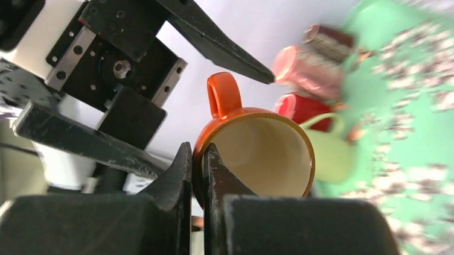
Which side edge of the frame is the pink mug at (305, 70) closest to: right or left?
Right
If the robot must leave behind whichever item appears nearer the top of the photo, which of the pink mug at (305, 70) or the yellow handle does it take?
The yellow handle
